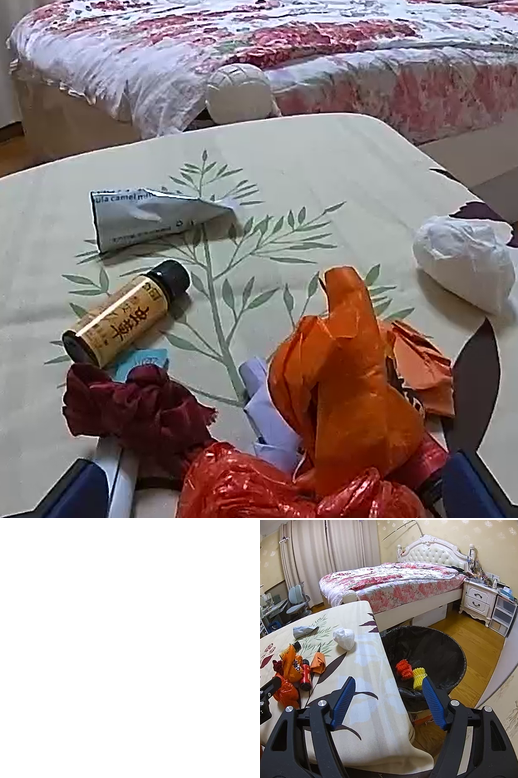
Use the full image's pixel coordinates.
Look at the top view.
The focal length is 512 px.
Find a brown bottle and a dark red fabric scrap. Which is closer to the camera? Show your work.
Brown bottle: at (130, 315), depth ≈ 23.1 cm
Dark red fabric scrap: at (133, 410), depth ≈ 17.4 cm
Depths: 17.4 < 23.1
Answer: dark red fabric scrap
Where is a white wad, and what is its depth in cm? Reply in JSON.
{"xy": [466, 261], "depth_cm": 23.3}
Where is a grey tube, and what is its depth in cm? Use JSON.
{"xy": [159, 216], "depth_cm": 29.9}
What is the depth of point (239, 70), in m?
0.619
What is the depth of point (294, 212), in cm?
32.7
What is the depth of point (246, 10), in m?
1.166
